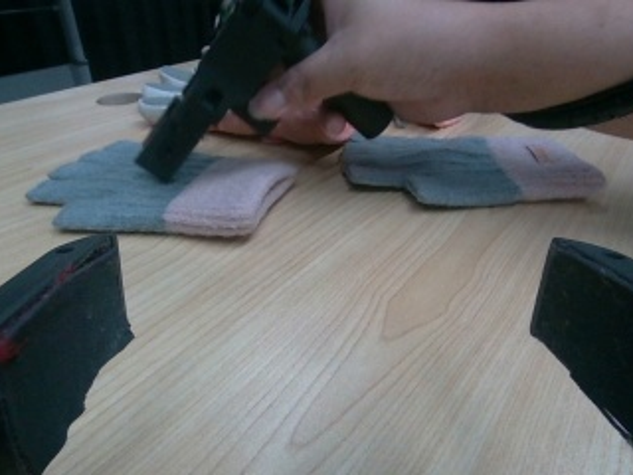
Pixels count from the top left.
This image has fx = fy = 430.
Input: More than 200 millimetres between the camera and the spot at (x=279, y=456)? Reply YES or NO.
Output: NO.
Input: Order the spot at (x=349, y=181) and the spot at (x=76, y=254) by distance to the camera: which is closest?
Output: The spot at (x=76, y=254).
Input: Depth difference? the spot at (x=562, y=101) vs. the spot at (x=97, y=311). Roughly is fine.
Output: Around 155 millimetres.
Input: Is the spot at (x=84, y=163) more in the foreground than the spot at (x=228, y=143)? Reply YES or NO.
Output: YES.
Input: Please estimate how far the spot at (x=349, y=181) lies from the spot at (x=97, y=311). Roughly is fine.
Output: Around 230 millimetres.
